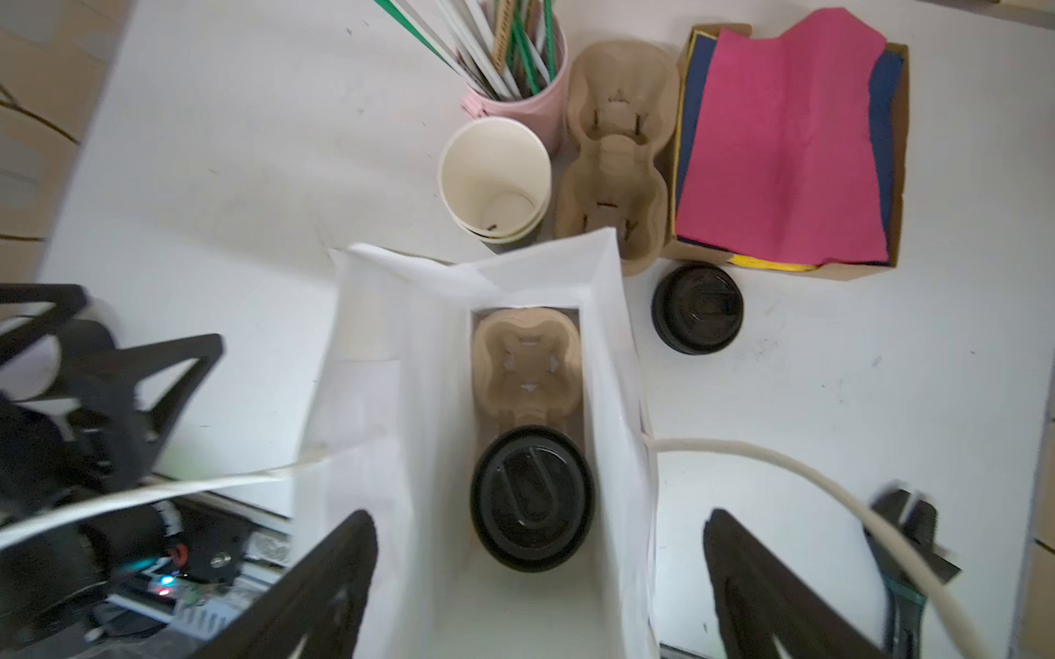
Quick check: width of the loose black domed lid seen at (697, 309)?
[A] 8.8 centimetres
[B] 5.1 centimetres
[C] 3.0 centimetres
[A]
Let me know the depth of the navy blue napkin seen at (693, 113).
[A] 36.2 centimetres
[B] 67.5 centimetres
[A]
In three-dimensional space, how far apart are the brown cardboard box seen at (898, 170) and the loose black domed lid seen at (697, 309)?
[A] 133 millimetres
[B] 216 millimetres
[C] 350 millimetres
[B]
